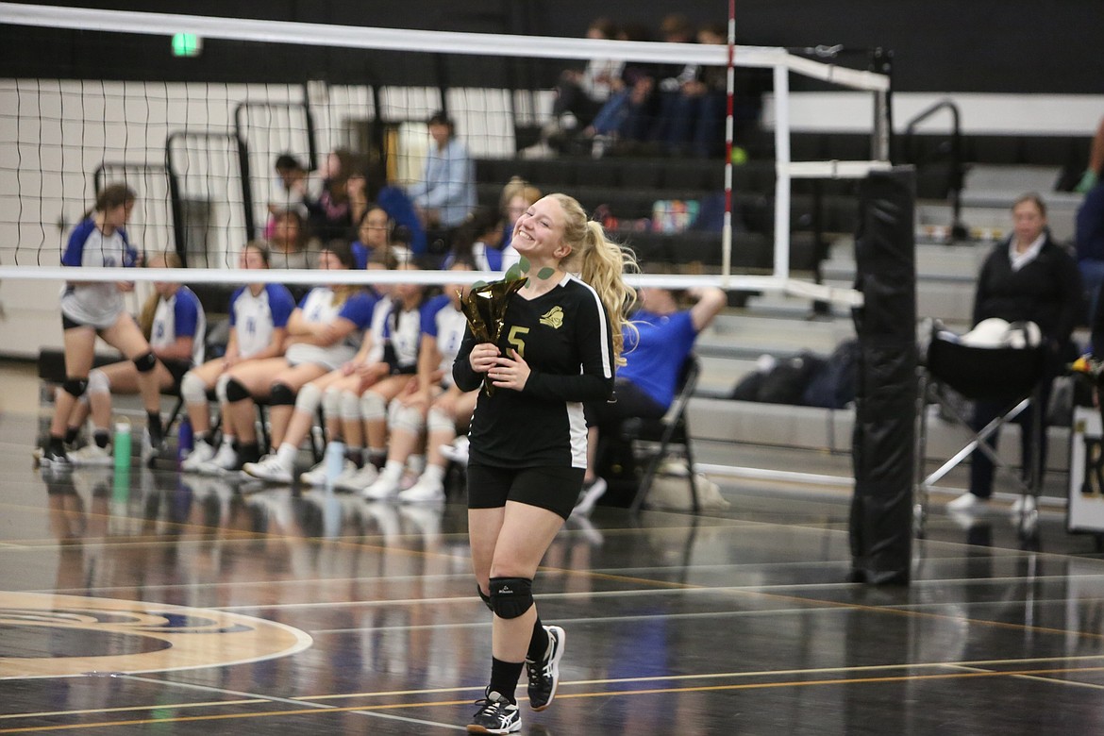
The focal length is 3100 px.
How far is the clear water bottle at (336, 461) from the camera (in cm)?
1925.0
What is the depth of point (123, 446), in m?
19.937
